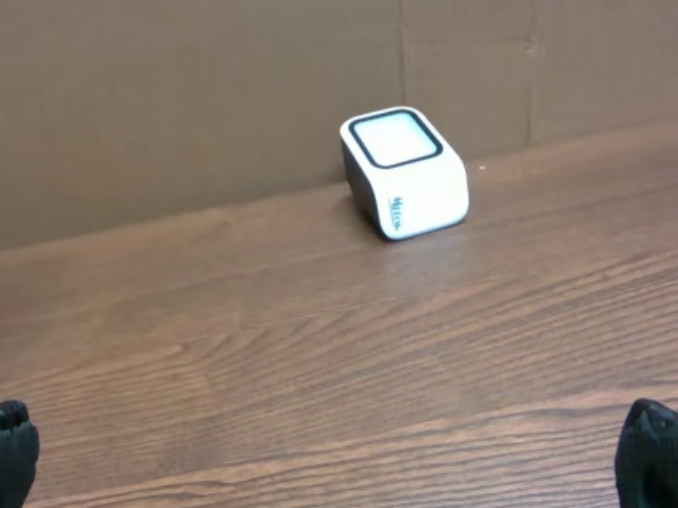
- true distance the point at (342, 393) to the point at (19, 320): 32.5 centimeters.
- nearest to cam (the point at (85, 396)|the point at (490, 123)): The point at (85, 396).
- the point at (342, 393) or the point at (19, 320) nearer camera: The point at (342, 393).
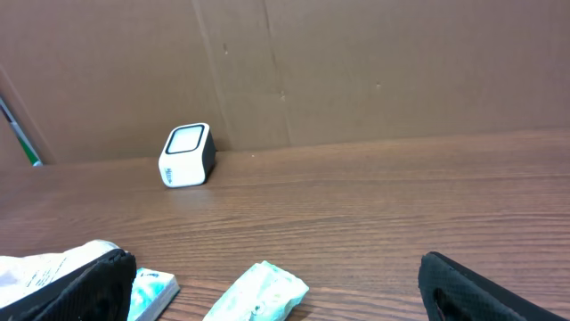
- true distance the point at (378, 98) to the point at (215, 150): 36.4 centimeters.
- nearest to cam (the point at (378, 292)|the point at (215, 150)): The point at (378, 292).
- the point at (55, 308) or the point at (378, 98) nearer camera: The point at (55, 308).
